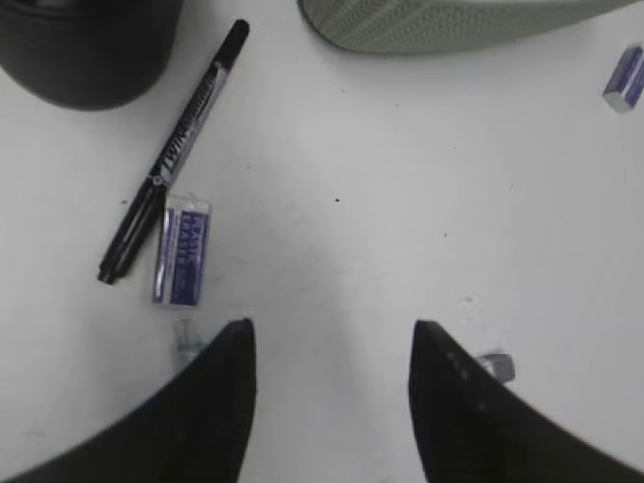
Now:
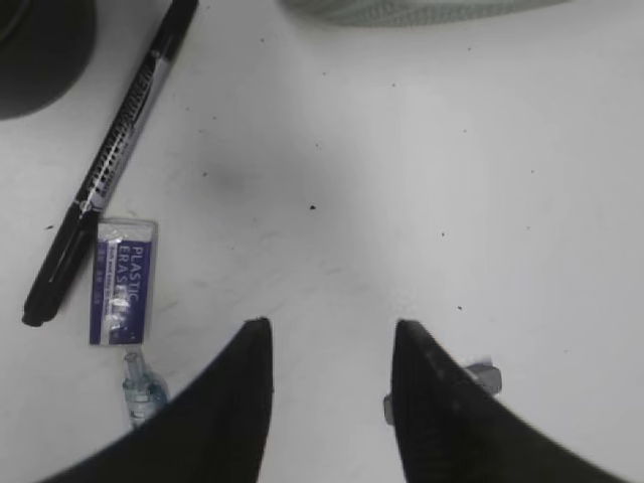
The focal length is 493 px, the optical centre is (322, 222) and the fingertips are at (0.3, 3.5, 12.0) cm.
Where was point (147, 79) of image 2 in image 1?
[211, 82]
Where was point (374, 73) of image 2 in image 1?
[382, 94]
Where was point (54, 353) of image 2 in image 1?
[121, 312]
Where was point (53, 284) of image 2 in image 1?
[127, 244]
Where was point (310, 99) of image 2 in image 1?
[332, 110]
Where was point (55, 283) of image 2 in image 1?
[128, 244]
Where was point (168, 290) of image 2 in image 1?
[215, 264]
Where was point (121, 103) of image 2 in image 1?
[187, 103]
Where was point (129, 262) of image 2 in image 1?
[190, 230]
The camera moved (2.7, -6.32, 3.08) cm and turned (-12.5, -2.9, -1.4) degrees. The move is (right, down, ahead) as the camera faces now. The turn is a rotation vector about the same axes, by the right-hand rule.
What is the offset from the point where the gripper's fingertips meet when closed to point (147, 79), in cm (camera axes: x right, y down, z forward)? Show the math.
In image 1: (211, 82)
Lens distortion: small
Without the rotation = (211, 82) rotated by (12.5, 2.9, 1.4) degrees = (233, -45)
Parallax in y = -45 - 79 = -124 px
Pixels from centre = -45 - 222 = -267 px
Depth = (focal length × move down - pixels from centre × move ahead) / parallax = (493 × (-6.32) - (-267) × 3.08) / (-124) = (-3115.76 - (-822.36)) / (-124) = -2293.4 / (-124) = 18.5 cm
Right of the camera = (x - centre x) × depth / focal length = (147 - 322) × 18.5 / 493 = -6.6 cm
Down from the camera = (y - centre y) × depth / focal length = (79 - 222) × 18.5 / 493 = -5.4 cm
Offset = (right, down, depth) - fingertips = (-6.6, -5.4, 18.5) - (0.3, 3.5, 12.0) = (-6.9, -8.9, 6.5) cm
Would the fingertips close on that exact spot? no
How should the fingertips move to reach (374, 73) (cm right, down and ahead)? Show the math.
In image 1: (382, 94)
Lens distortion: small
Without the rotation = (382, 94) rotated by (12.5, 2.9, 1.4) degrees = (419, -29)
Parallax in y = -29 - 73 = -102 px
Pixels from centre = -29 - 222 = -251 px
Depth = (focal length × move down - pixels from centre × move ahead) / parallax = (493 × (-6.32) - (-251) × 3.08) / (-102) = (-3115.76 - (-773.08)) / (-102) = -2342.68 / (-102) = 23.0 cm
Right of the camera = (x - centre x) × depth / focal length = (374 - 322) × 23.0 / 493 = 2.4 cm
Down from the camera = (y - centre y) × depth / focal length = (73 - 222) × 23.0 / 493 = -7.0 cm
Offset = (right, down, depth) - fingertips = (2.4, -7.0, 23.0) - (0.3, 3.5, 12.0) = (2.1, -10.5, 11.0) cm
Would the fingertips close on that exact spot? no
